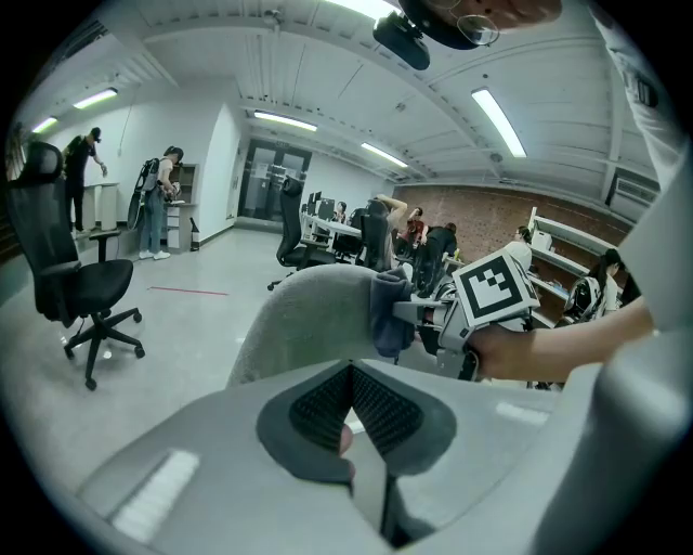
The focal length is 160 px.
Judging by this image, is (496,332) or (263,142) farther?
(263,142)

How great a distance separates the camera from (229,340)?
35.49 inches

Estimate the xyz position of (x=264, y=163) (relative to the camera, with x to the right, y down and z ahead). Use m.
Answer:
(-2.240, -3.141, 3.566)

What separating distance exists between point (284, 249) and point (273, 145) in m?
4.149

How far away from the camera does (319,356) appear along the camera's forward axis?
0.873ft

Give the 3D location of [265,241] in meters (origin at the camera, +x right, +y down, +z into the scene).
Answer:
(-1.783, -0.841, 3.276)

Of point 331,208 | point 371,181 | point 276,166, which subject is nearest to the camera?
point 331,208

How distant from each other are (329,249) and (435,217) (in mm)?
3165

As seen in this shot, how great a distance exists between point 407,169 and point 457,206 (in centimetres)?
180.3

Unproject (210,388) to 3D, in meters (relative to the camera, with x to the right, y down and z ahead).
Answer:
(-0.700, 0.553, 0.593)

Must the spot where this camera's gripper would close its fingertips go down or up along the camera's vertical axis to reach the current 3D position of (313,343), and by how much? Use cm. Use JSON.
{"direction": "down", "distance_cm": 4.9}

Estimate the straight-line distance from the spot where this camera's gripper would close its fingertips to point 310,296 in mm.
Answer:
142

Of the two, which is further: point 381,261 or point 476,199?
point 476,199

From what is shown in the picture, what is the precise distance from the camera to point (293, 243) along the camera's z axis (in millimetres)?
1477

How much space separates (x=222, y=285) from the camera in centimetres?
141.3

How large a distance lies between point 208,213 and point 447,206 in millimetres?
4972

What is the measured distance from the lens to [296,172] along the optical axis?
390.8 centimetres

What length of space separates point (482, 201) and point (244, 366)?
4.221m

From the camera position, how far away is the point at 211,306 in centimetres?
111.6

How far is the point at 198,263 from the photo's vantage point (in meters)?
1.636

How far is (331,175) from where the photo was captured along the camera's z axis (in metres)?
4.171

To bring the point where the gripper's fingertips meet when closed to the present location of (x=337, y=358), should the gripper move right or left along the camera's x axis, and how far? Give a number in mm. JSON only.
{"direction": "left", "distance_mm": 28}

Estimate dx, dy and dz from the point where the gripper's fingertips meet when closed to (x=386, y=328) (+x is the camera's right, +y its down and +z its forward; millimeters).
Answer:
(58, 33, 168)

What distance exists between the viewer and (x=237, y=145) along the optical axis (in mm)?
2601

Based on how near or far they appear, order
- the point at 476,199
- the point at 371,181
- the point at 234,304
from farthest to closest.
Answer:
the point at 371,181, the point at 476,199, the point at 234,304

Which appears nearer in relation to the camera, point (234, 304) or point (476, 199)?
point (234, 304)

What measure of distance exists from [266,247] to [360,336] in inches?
121.02
